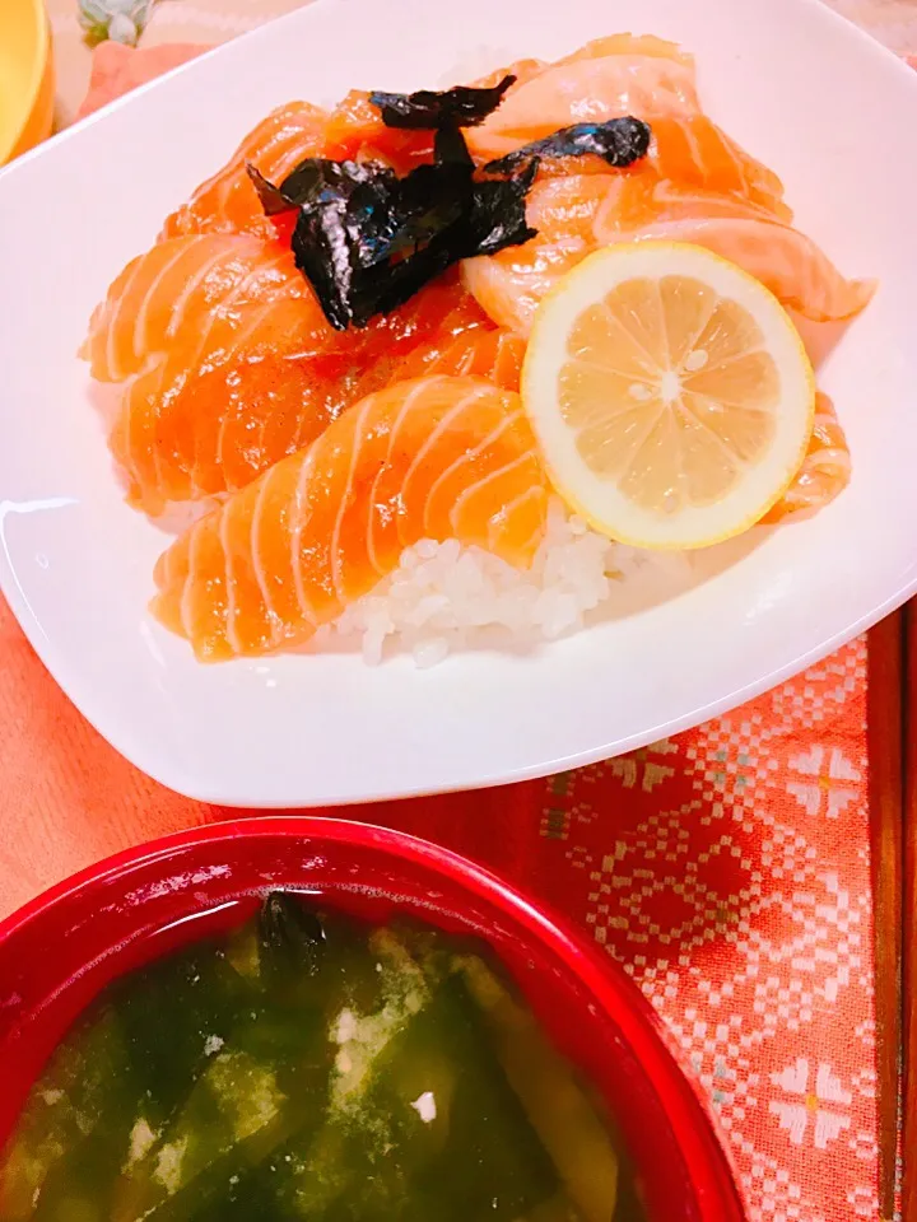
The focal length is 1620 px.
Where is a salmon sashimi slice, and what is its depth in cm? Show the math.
Pixel: (655, 220)
Edge pixels: (468, 262), (873, 285)
Apparent size = √((873 - 468)² + (285 - 262)²) = 406 px
True size ≈ 8.0 cm
Distance = focal length · true size / apparent size = 1620 · 8.0 / 406 = 31.9 cm
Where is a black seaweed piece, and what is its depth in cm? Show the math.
Pixel: (392, 224)
Edge pixels: (293, 245), (525, 199)
Apparent size = √((525 - 293)² + (245 - 199)²) = 237 px
True size ≈ 4.7 cm
Distance = focal length · true size / apparent size = 1620 · 4.7 / 237 = 32.1 cm
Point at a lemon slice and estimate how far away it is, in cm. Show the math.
Pixel: (668, 395)
Edge pixels: (606, 247), (726, 537)
Apparent size = √((726 - 606)² + (537 - 247)²) = 314 px
True size ≈ 5.9 cm
Distance = focal length · true size / apparent size = 1620 · 5.9 / 314 = 30.4 cm
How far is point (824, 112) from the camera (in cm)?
33.9
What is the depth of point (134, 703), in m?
0.30
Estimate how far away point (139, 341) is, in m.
0.34
